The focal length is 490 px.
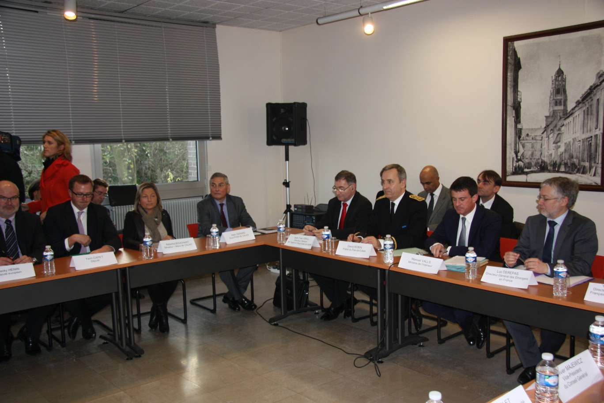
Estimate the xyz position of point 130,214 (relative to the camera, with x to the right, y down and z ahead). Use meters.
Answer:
(-1.54, 0.11, 4.40)

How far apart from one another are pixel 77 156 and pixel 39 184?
81cm

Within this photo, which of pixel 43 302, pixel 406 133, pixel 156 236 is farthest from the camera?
pixel 406 133

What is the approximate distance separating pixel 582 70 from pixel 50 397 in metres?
4.86

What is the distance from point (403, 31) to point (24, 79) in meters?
4.22

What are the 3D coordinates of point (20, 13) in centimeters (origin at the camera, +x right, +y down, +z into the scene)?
(-297, -198, 519)

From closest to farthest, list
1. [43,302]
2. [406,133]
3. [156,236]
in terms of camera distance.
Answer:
[43,302] < [156,236] < [406,133]

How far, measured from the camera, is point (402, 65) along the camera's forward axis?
19.0 feet

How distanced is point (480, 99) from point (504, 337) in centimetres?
244

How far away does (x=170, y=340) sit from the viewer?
410cm

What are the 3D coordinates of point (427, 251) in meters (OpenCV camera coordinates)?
(0.95, 0.38, 3.74)

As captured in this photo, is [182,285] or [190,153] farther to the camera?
[190,153]

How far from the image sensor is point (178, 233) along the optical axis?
21.4 feet

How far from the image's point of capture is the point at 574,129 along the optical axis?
443 cm

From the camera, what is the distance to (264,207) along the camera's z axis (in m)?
7.36

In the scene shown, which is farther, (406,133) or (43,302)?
(406,133)

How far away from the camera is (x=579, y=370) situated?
68.7 inches

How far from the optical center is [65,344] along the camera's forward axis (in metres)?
4.00

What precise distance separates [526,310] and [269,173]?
16.7 feet

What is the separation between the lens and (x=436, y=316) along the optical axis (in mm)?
4180

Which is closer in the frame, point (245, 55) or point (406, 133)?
point (406, 133)

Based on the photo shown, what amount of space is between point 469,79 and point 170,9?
3518 millimetres

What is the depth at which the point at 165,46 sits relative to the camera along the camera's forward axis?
6234mm
